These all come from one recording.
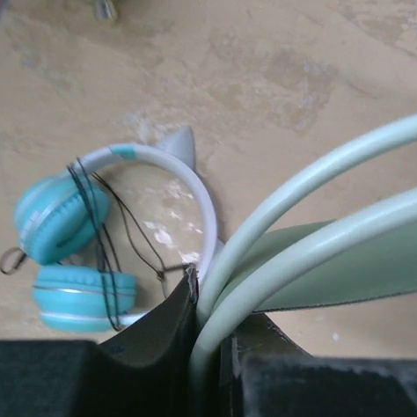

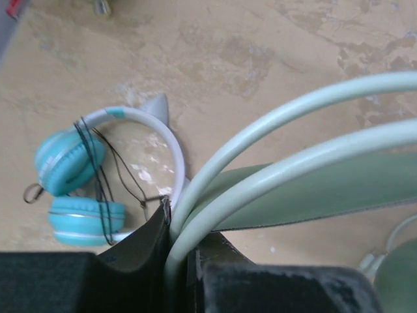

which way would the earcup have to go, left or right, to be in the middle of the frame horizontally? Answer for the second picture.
Right.
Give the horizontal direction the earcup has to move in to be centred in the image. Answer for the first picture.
Right.
